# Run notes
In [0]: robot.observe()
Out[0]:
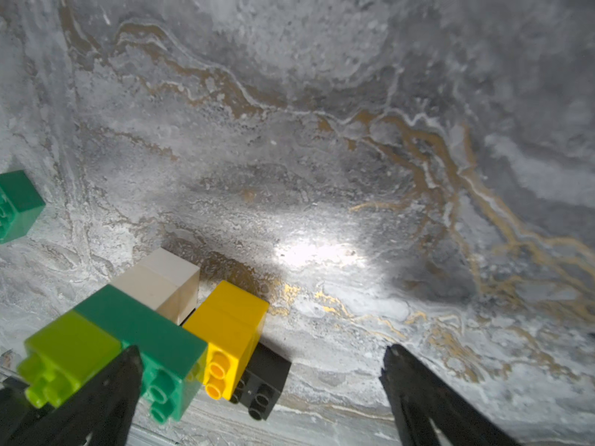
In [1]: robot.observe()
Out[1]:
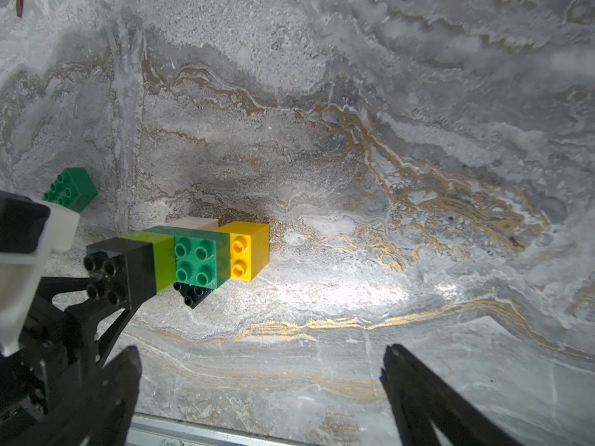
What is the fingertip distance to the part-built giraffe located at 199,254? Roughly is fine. 0.09 m.
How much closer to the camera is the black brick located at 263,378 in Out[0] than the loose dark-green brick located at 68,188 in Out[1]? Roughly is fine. 0.11 m.
